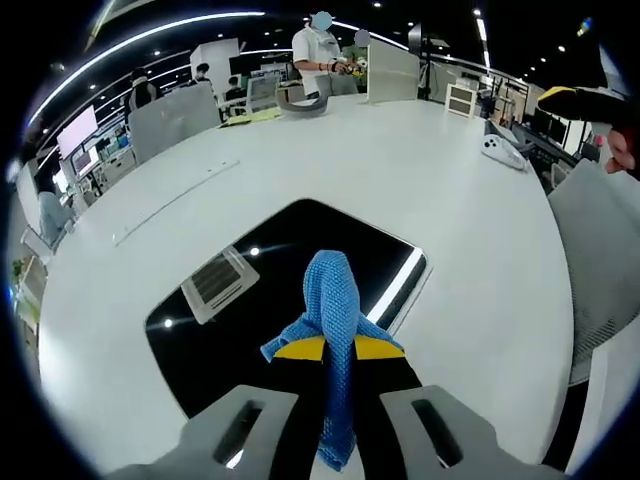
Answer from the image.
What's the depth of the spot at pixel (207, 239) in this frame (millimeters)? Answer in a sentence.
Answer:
The range from the camera to the spot at pixel (207, 239) is 212 mm.
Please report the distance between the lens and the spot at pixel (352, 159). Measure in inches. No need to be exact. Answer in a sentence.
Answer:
From the viewpoint of this photo, the spot at pixel (352, 159) is 13 in away.
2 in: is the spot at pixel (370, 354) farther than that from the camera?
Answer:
Yes
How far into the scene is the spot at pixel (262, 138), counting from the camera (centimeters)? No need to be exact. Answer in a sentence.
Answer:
The spot at pixel (262, 138) sits 47 cm from the camera.
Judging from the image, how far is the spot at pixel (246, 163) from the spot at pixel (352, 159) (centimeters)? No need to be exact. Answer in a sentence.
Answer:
The vector from the spot at pixel (246, 163) to the spot at pixel (352, 159) has a length of 20 cm.
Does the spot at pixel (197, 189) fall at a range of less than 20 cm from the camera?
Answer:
No
